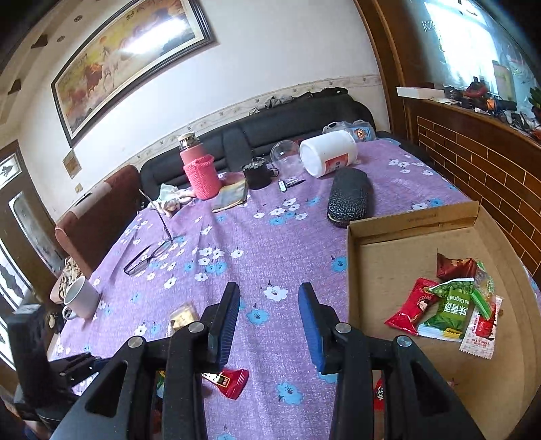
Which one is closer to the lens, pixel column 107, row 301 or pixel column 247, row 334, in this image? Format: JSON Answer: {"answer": "pixel column 247, row 334"}
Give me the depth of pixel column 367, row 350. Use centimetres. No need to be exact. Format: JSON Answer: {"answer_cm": 6}
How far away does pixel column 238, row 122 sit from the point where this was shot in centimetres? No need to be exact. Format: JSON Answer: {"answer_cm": 133}
